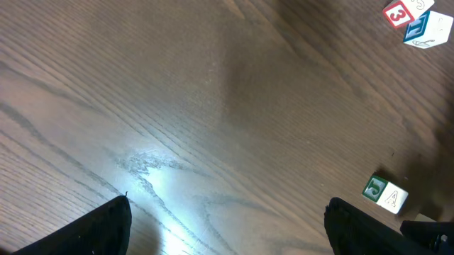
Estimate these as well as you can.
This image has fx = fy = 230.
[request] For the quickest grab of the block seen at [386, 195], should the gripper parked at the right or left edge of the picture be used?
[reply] Right.
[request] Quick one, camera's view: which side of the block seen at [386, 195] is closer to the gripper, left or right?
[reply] Left.
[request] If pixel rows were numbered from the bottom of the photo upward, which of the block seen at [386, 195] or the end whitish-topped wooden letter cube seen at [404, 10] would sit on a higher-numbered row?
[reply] The end whitish-topped wooden letter cube.
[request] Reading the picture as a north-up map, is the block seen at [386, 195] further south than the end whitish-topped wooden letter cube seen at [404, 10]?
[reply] Yes.
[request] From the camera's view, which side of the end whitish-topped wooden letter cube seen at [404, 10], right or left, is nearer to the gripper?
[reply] Left.
